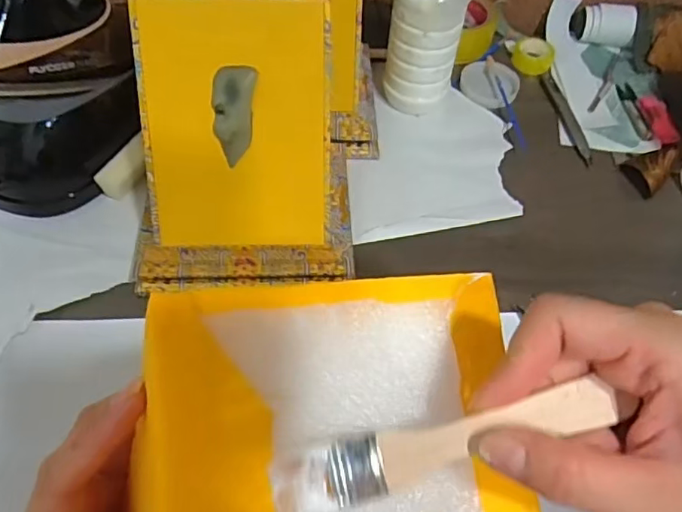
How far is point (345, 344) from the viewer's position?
0.740 ft

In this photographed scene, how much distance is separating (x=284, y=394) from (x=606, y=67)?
0.72m

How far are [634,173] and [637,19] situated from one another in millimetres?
249

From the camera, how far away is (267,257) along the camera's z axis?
506 millimetres

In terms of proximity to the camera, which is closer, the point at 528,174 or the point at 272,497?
the point at 272,497

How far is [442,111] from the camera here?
68.7 centimetres

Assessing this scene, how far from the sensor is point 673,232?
0.60 m

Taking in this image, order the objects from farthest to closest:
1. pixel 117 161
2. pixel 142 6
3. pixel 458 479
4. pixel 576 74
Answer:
pixel 576 74 > pixel 117 161 > pixel 142 6 > pixel 458 479

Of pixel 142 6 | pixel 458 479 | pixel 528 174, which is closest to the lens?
pixel 458 479

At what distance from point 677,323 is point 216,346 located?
15.7 centimetres

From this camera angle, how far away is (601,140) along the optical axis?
2.181 feet

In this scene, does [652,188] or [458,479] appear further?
[652,188]

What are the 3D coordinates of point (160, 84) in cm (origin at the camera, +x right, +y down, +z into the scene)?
(-14.2, -13.5, 45.6)

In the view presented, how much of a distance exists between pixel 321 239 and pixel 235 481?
32.8 cm

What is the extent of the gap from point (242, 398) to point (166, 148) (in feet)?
1.06

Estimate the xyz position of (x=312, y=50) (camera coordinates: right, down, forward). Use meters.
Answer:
(-0.023, -0.161, 0.455)

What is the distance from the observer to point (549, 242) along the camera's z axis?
58.3 cm

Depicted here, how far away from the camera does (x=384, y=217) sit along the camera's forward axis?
23.15 inches

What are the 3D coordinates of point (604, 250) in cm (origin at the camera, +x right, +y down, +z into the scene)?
(26.9, -0.5, 58.2)

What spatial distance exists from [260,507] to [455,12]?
544 mm

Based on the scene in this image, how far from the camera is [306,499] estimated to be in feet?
0.63

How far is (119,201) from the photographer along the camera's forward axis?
0.58 meters

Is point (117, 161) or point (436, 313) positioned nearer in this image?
point (436, 313)
